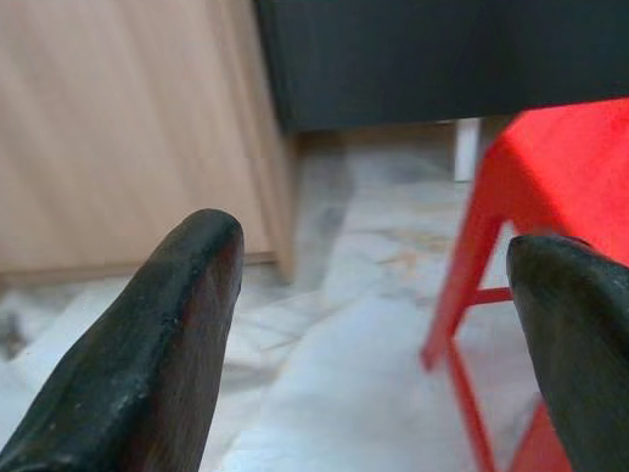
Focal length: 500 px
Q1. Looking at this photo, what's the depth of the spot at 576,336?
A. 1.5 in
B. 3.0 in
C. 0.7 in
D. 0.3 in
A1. B.

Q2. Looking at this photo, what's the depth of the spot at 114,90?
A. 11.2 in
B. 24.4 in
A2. B.

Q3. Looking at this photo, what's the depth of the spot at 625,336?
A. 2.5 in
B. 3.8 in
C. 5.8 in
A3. A.

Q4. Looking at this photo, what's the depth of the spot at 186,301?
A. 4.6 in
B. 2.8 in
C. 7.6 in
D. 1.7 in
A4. B.

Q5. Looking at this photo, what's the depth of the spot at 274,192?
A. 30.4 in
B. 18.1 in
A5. A.

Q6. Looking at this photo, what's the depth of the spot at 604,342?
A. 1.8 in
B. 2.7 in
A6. B.

